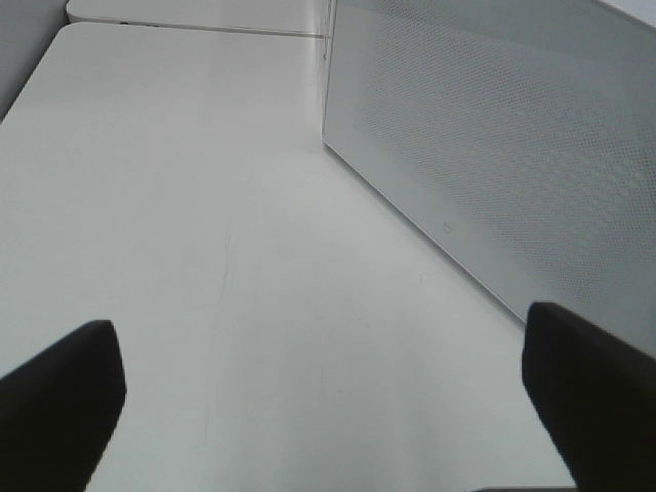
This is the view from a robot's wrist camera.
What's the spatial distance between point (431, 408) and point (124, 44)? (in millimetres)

About 562 millimetres, straight-line.

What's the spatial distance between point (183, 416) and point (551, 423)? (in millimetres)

About 291 millimetres, straight-line.

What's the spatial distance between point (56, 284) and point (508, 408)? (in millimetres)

About 360 millimetres, straight-line.

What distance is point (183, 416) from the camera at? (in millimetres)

It's roughly 347 millimetres from the lens.

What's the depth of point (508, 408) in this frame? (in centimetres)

36.5 centimetres or so.

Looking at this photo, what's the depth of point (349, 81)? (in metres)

Point (349, 81) sits about 0.457 metres away.

